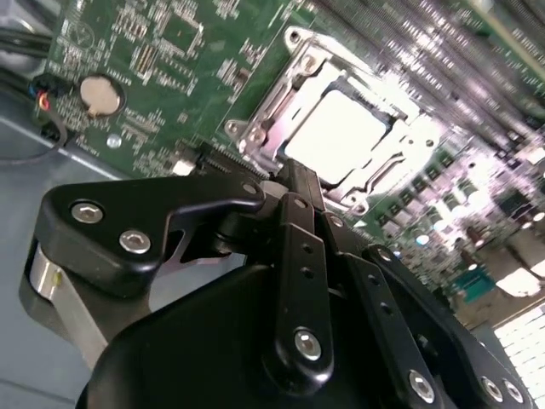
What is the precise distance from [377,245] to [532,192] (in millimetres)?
147

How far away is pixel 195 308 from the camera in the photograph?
6.7 cm

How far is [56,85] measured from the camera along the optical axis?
0.165 meters

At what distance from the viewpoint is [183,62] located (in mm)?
168

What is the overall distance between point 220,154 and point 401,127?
0.324 ft

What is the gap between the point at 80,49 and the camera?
0.543 feet

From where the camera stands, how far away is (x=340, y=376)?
6.7cm

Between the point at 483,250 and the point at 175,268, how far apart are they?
8.54 inches

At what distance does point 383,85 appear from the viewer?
0.554 feet

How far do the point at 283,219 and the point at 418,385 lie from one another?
0.184ft

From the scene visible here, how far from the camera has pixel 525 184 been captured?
201mm

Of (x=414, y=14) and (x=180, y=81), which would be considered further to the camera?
(x=180, y=81)

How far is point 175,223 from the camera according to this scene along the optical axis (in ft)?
0.291

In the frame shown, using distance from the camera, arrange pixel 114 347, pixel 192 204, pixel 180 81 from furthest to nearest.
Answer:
pixel 180 81 → pixel 192 204 → pixel 114 347

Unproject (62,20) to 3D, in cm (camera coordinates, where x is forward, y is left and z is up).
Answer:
(15.9, 9.9, 8.6)

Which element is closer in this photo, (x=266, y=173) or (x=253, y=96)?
(x=253, y=96)

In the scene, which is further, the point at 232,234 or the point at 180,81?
the point at 180,81

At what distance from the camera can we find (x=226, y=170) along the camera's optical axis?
19.9 cm

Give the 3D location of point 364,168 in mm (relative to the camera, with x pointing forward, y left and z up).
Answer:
(191, -52, 19)

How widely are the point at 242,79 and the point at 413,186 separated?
11.8 cm

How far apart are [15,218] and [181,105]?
0.105 m

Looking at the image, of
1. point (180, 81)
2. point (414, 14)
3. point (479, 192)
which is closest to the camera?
point (414, 14)

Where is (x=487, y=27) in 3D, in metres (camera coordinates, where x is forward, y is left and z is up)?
(0.131, -0.085, 0.069)
